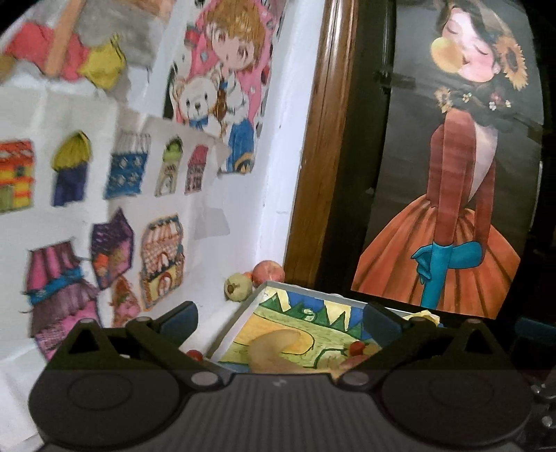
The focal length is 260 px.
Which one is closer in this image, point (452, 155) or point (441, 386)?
point (441, 386)

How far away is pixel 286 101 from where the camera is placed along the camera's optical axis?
0.505 m

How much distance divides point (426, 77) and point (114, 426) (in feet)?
2.925

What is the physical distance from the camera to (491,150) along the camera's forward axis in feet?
1.840

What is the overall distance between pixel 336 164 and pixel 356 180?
22.3 cm

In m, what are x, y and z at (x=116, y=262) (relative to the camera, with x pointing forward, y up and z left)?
(0.209, -0.020, 0.155)

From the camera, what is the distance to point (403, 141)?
64.3cm

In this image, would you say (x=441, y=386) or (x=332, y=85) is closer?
(x=441, y=386)

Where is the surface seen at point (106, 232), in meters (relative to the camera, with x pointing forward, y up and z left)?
(0.189, 0.008, 0.152)

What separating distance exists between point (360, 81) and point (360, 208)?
38.9 centimetres

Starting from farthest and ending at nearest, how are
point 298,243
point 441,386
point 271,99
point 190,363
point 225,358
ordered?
point 298,243
point 271,99
point 225,358
point 190,363
point 441,386

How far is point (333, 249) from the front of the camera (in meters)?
0.780

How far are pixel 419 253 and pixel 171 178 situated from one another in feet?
2.331

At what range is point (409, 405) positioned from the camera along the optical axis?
0.043 metres

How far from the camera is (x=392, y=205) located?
27.43 inches

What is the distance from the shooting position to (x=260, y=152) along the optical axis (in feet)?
1.583

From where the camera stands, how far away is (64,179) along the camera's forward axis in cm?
13.4

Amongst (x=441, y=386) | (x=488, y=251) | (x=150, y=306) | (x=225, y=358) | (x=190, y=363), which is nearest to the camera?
(x=441, y=386)

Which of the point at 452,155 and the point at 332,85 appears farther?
the point at 452,155

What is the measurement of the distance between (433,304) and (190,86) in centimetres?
86.6

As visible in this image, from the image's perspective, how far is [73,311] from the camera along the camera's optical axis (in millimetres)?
162

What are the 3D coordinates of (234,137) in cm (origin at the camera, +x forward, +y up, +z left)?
(37.3, 16.2, 7.0)

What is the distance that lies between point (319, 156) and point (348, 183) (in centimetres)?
23.4
